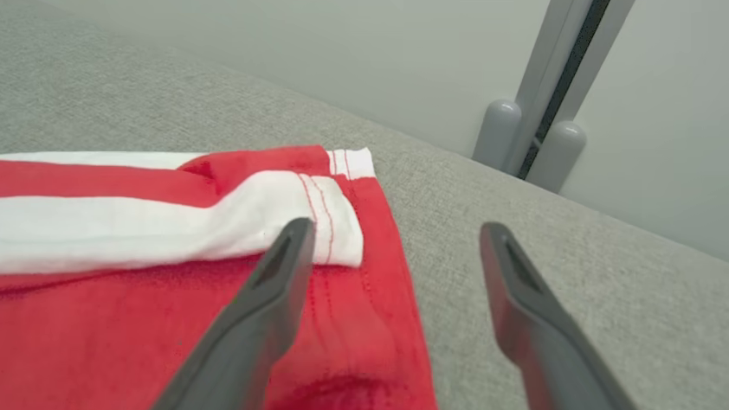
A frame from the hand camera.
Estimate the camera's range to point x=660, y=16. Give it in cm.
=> 31.3 cm
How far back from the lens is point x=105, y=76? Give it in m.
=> 0.243 m
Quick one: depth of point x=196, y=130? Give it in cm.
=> 21.6 cm
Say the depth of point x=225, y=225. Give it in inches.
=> 6.2 in
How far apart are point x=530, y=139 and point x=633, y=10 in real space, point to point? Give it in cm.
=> 15.2 cm
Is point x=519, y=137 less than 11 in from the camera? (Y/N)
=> N
